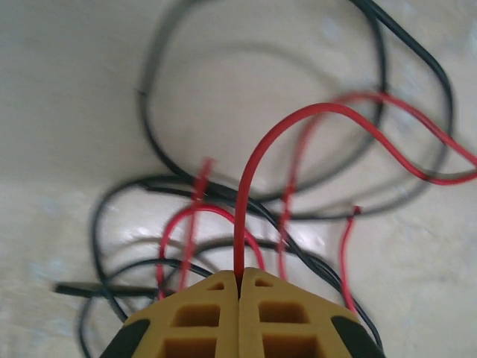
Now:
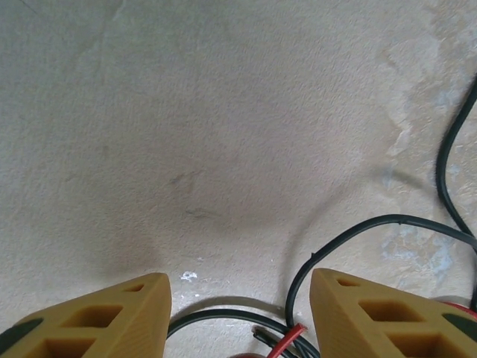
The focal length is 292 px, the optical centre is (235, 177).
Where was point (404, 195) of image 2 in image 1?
[352, 46]
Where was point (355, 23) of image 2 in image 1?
out of view
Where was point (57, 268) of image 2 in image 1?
[24, 163]
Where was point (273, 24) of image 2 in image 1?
out of view
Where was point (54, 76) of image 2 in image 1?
out of view
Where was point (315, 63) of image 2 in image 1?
out of view
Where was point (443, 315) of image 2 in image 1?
on the gripper
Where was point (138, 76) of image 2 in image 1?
out of view
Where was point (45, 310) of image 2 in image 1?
on the gripper
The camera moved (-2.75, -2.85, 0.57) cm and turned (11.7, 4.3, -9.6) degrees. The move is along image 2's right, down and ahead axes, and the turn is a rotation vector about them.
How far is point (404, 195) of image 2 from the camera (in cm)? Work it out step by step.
Match in image 1: (352, 46)
Lens distortion: small
With the camera's turn undone = (352, 46) rotated by (-11.7, -4.3, 9.6) degrees = (335, 132)
Shift in x = 335 - 404 = -69 px
Pixels from centre = 335 - 235 = 100 px
Depth = (focal length * move right - pixels from centre * move ahead) / shift = (292 * (-2.75) - 100 * 0.57) / (-69) = (-803 - 57) / (-69) = -860 / (-69) = 12.5 cm
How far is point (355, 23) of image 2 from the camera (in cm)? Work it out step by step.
Match in image 1: out of view, so can't triangulate
Estimated depth ≈ 10.8 cm
